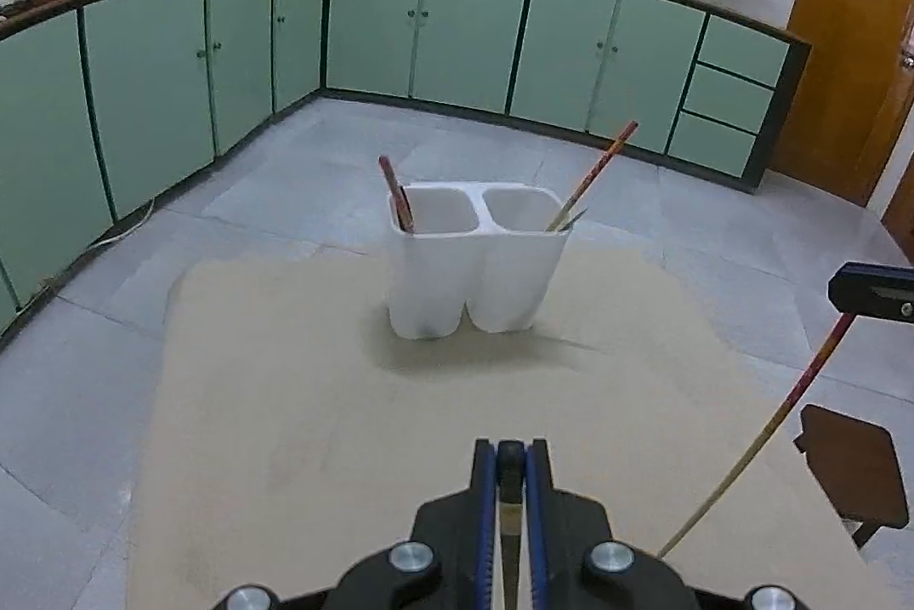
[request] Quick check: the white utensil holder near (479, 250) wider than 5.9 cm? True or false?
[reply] true
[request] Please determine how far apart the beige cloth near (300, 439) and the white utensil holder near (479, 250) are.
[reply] around 20.6 cm
